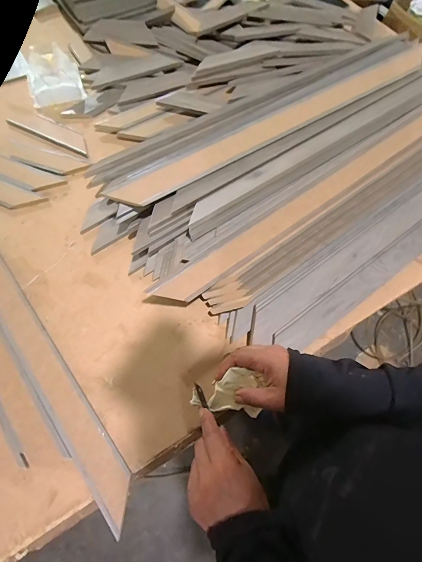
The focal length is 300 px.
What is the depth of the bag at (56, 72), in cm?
63.3
